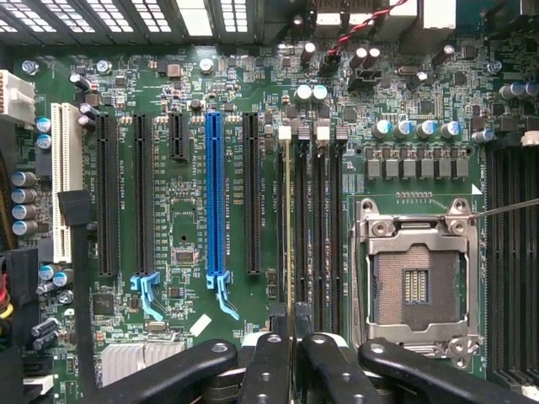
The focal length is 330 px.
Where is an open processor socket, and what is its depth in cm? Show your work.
Position in the image: (417, 273)
Endpoints: (367, 284), (477, 282)
Size in the image = sqrt((477 - 367)^2 + (284 - 282)^2) = 110 px
Real size ≈ 6.7 cm
Depth = focal length * real size / size in the image = 330 * 6.7 / 110 = 20.1 cm
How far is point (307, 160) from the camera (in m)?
0.191
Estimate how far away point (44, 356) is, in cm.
18.9
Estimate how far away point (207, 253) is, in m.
0.187
